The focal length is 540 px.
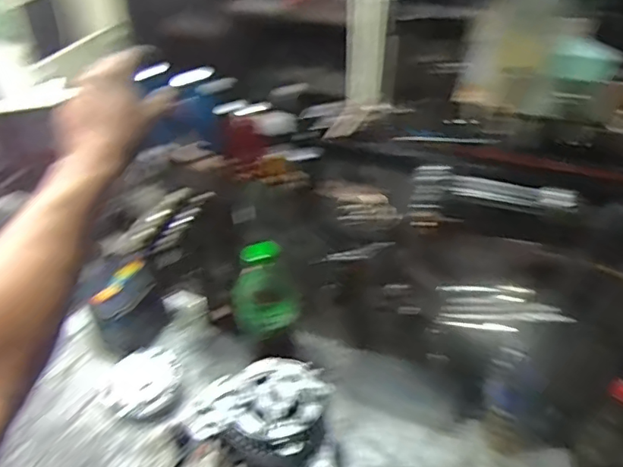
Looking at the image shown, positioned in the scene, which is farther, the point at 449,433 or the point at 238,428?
the point at 449,433

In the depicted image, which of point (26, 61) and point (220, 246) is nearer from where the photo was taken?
point (220, 246)

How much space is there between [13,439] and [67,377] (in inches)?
4.49

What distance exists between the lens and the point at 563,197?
567 millimetres

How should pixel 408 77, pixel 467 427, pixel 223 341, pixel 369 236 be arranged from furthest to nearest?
pixel 223 341 → pixel 467 427 → pixel 369 236 → pixel 408 77

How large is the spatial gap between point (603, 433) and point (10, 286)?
2.338 ft

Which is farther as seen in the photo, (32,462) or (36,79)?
(36,79)

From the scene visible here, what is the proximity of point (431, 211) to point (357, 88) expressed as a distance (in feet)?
0.56

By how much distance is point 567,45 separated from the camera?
1.20 metres

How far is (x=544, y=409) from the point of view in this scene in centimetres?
74.5

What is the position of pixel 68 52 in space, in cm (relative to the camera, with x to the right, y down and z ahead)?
(-52.0, -38.8, 113.7)

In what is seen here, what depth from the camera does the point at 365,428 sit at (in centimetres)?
79.0

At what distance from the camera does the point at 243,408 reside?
0.67 meters

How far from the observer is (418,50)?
0.55 meters

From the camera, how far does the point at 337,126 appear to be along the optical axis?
0.62m

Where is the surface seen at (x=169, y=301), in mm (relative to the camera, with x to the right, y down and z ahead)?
(-256, 123, 965)

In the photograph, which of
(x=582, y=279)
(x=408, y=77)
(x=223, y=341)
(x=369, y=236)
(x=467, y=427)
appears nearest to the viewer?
(x=408, y=77)

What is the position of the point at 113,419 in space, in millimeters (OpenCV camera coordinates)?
(-292, 275, 785)

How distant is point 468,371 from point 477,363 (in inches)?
0.72

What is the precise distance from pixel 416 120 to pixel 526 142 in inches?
4.54

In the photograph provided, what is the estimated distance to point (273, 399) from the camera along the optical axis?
674mm

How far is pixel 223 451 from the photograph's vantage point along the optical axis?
29.61 inches

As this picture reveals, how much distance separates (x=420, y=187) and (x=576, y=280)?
0.725 feet
